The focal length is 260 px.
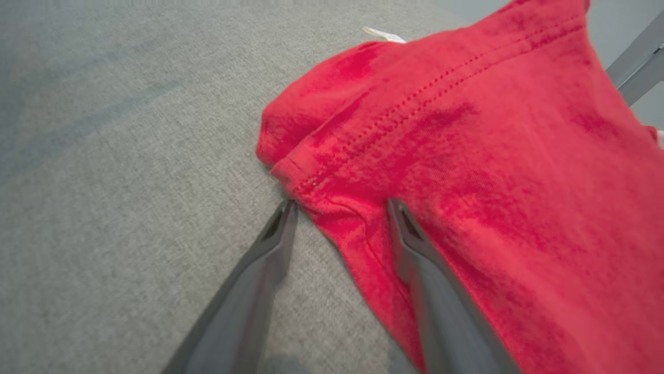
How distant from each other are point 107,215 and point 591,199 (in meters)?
0.19

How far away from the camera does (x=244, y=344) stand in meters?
0.06

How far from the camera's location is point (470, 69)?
3.60 inches

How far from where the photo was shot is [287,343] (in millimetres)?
81

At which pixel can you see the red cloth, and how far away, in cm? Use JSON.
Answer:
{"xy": [467, 130], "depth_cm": 9.0}

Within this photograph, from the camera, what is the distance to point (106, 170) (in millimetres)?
111

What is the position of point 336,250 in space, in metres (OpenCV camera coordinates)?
(0.002, 0.025, 0.099)

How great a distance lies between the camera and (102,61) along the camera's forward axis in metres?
0.15

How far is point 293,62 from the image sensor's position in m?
0.16

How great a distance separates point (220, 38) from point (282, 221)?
147 millimetres

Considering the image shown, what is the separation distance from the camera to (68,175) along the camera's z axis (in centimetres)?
10.9

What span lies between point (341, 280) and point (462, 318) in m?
0.04

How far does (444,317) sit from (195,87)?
0.514 ft

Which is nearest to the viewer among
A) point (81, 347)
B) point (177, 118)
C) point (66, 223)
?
point (81, 347)

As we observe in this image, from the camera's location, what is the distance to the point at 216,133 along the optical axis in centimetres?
12.4

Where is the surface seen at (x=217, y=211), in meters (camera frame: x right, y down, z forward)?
(-0.046, 0.010, 0.103)

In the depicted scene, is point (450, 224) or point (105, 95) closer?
point (450, 224)

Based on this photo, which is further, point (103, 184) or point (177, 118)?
point (177, 118)
